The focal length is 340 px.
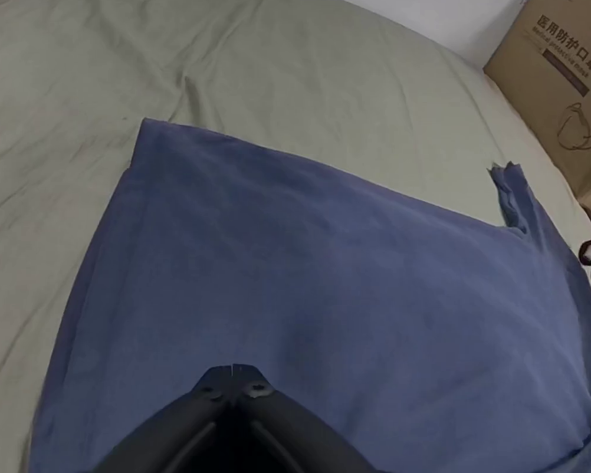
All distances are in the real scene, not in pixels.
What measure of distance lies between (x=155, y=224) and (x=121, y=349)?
0.083 m

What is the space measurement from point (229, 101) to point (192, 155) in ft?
0.311

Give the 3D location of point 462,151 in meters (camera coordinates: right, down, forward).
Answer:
(0.248, -0.120, 0.450)

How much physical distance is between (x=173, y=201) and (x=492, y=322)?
0.278 meters

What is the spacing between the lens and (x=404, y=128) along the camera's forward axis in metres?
0.409

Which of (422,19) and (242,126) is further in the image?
(422,19)

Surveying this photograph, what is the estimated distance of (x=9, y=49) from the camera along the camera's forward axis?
24.1 centimetres

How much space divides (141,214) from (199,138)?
0.088 metres

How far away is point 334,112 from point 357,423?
0.307 metres

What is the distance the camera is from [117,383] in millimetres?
140

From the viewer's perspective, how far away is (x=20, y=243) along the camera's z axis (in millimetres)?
154

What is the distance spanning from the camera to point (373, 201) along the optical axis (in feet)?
0.938

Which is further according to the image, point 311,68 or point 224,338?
point 311,68

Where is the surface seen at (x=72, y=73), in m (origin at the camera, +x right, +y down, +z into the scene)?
(-0.211, -0.163, 0.251)

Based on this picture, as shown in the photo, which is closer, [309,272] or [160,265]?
[160,265]

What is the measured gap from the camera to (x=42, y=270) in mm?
154

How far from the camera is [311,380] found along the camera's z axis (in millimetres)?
182

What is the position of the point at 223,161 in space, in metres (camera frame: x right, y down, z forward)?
(-0.054, -0.058, 0.250)

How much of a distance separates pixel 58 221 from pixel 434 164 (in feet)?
1.286

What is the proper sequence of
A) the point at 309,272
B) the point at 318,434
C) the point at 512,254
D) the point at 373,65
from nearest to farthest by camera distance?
1. the point at 318,434
2. the point at 309,272
3. the point at 512,254
4. the point at 373,65

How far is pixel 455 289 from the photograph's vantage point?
0.869 feet

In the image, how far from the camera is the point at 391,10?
832 mm

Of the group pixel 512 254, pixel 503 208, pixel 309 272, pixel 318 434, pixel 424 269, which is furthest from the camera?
pixel 503 208
